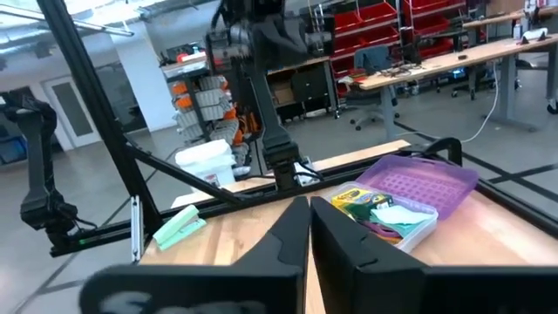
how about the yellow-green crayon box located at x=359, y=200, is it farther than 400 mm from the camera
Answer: Yep.
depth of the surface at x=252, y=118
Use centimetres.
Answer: 397.1 cm.
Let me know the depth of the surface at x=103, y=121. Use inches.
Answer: 24.4 in.
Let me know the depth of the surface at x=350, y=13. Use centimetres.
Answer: 401.8 cm.
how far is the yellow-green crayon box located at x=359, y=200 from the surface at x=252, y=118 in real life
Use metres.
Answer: 3.536 m.
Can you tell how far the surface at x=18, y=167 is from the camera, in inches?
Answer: 198.3 in.
